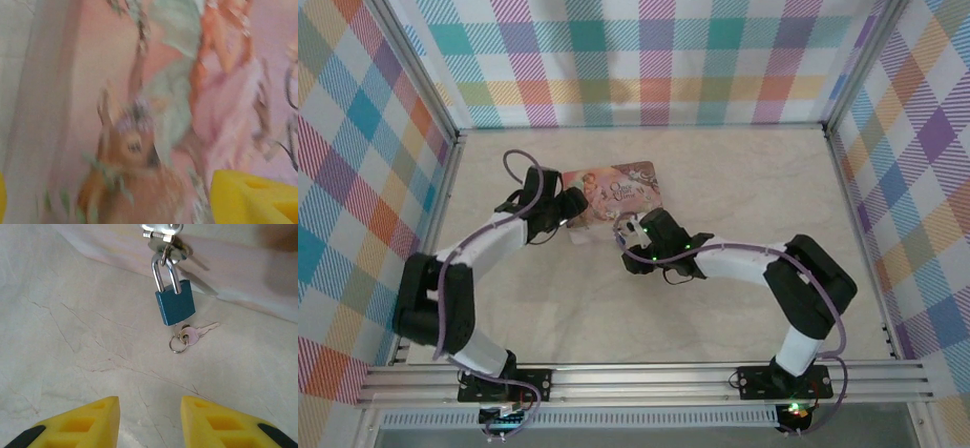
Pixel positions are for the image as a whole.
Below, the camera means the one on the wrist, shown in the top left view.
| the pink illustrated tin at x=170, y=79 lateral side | Right. |
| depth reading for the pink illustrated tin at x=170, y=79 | 11.8 cm. |
